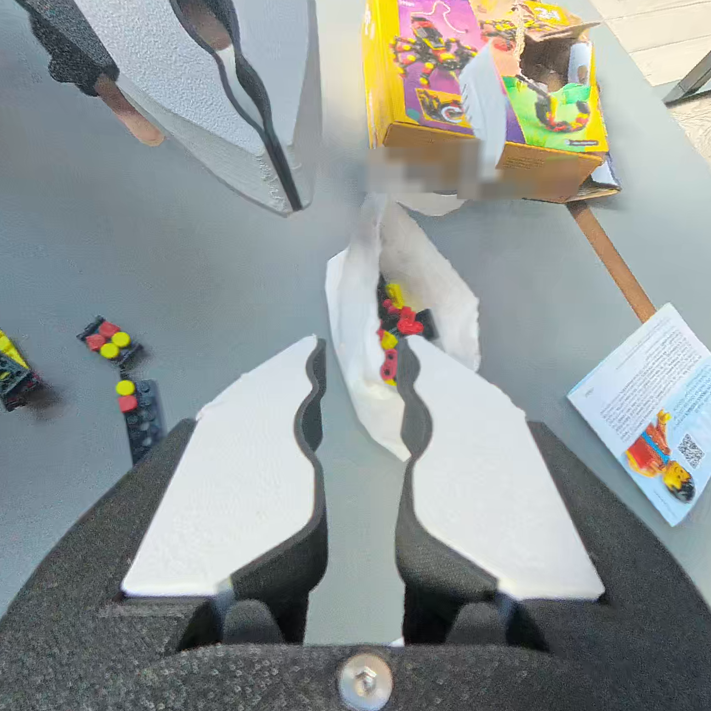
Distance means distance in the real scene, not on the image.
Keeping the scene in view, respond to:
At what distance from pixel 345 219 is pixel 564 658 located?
0.924ft

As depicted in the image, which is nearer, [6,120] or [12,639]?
[12,639]

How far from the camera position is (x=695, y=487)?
281mm

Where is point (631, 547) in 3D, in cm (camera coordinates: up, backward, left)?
(-3.0, -6.7, -4.3)

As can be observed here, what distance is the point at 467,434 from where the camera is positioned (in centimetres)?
8.9

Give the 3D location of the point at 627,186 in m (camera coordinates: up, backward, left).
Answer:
(0.141, -0.374, -0.229)

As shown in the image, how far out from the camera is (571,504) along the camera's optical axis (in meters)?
0.07

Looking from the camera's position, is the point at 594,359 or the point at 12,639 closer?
the point at 12,639

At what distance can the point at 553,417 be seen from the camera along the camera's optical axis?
284 mm

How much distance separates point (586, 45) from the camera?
1.207 ft

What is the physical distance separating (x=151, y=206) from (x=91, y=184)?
0.04 metres

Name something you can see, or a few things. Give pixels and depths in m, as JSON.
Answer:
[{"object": "black studded plate", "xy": [142, 411], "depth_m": 0.232}, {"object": "yellow box", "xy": [481, 78], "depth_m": 0.218}, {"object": "leaflet", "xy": [664, 415], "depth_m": 0.298}]

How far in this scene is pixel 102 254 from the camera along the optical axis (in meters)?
0.26

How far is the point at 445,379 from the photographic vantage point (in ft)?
0.35

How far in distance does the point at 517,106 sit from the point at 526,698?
13.58 inches

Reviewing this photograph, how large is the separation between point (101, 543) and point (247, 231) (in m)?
0.24

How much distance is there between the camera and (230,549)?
0.07m

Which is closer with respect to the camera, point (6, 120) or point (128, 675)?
point (128, 675)
